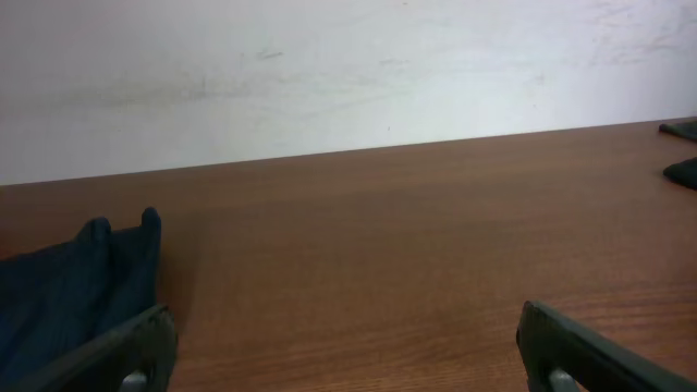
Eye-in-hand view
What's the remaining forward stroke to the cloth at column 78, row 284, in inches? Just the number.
7.0
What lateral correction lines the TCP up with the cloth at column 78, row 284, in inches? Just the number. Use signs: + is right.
-9.6
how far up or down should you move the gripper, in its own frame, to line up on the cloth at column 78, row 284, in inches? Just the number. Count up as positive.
-5.4
